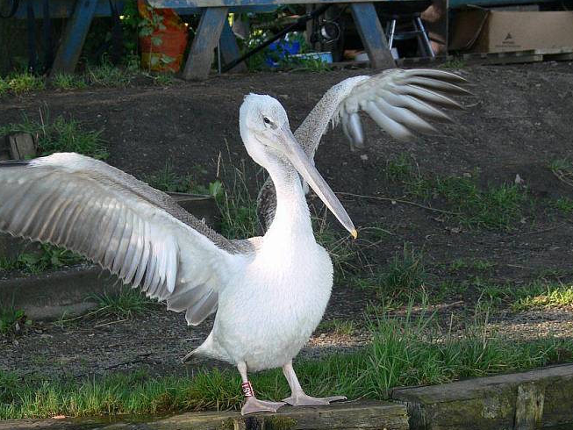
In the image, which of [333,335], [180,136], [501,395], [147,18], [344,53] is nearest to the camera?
[501,395]

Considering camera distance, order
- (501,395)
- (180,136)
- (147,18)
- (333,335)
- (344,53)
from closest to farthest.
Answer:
(501,395) → (333,335) → (180,136) → (147,18) → (344,53)

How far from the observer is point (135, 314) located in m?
11.8

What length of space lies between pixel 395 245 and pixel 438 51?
25.4ft

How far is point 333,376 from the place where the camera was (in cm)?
905

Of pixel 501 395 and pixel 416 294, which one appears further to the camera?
pixel 416 294

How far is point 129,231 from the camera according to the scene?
900 cm

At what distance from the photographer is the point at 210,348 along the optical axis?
8.94 meters

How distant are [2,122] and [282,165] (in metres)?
6.67

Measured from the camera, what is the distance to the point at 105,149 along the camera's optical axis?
46.8ft

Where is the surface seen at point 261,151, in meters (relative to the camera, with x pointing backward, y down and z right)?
(-8.75, -0.28, -0.11)

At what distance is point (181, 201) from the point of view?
1278 cm

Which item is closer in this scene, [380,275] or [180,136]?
[380,275]

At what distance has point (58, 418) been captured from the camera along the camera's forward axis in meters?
8.07

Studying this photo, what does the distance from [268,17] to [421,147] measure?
7.63m

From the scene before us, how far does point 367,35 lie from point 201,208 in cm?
557

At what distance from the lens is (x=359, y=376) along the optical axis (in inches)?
346

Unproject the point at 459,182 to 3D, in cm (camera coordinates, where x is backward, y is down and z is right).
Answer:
(-1510, -24, 129)

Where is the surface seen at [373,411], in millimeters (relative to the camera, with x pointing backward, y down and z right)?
(-7994, 777, 344)

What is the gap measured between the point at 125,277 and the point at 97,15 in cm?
1029

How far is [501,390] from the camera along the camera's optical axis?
8302 millimetres

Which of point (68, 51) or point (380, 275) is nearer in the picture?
point (380, 275)

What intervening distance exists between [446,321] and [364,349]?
1732 mm
